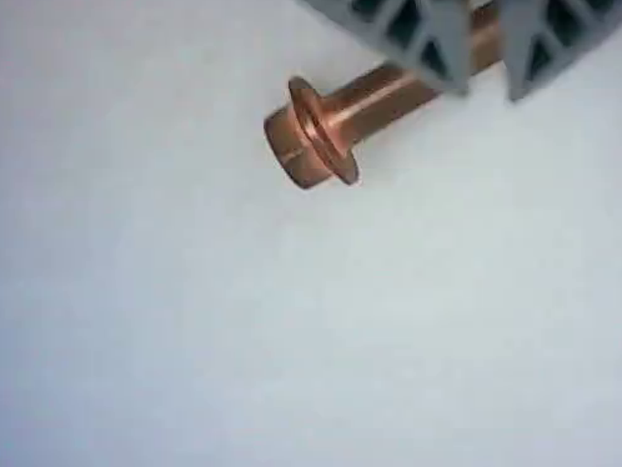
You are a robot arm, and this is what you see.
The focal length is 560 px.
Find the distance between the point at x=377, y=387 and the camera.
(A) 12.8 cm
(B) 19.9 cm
B
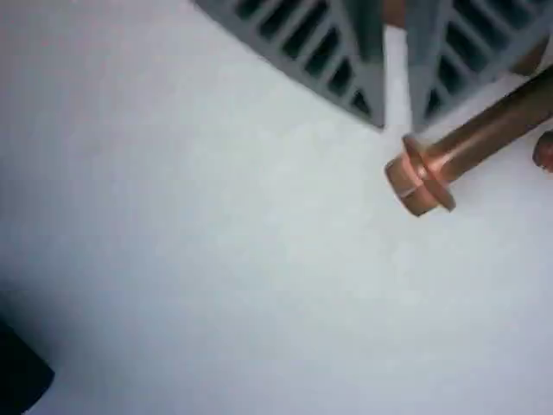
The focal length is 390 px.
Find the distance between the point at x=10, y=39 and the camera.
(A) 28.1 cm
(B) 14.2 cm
A
